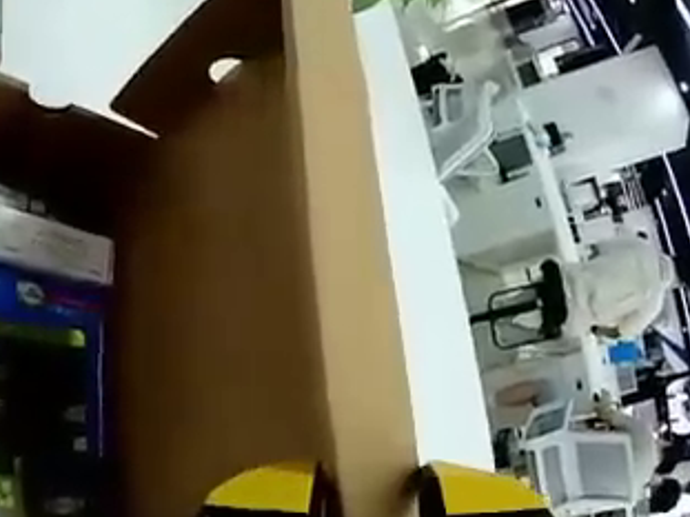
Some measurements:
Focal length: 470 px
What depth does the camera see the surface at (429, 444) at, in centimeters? Close to 64.0 centimeters.
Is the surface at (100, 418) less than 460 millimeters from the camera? Yes.
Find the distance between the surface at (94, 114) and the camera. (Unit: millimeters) 231 millimeters, roughly.
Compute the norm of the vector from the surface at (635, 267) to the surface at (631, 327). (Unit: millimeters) Roughly 315 millimeters.
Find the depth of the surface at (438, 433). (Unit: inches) It's about 26.6 inches away.
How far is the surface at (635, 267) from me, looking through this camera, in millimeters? 1921 millimeters or so.
